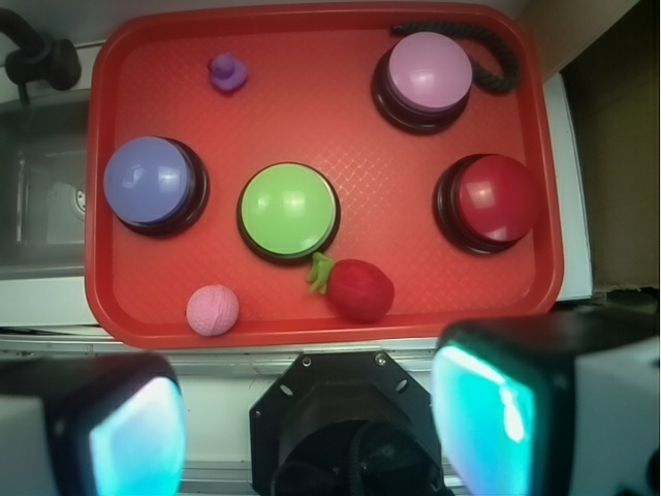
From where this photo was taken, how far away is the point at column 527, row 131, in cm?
It's about 30.6 centimeters away.

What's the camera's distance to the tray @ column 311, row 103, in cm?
About 30.7 centimeters.

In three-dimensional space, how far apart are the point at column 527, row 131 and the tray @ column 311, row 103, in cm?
That's roughly 20.3 centimeters.

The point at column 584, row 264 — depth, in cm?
Depth: 31.1 centimeters.

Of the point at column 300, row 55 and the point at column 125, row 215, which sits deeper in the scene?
The point at column 300, row 55, it's more distant.

